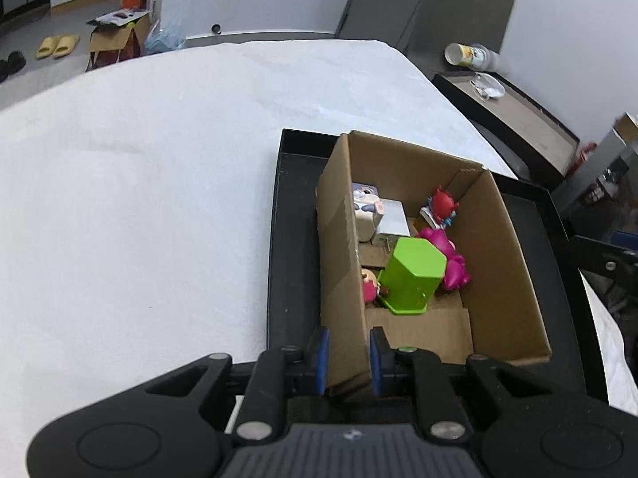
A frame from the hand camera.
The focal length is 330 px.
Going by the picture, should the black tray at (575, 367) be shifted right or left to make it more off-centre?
right

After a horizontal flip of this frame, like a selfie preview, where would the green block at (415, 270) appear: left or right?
left

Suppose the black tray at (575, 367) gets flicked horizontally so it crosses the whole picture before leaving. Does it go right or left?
left

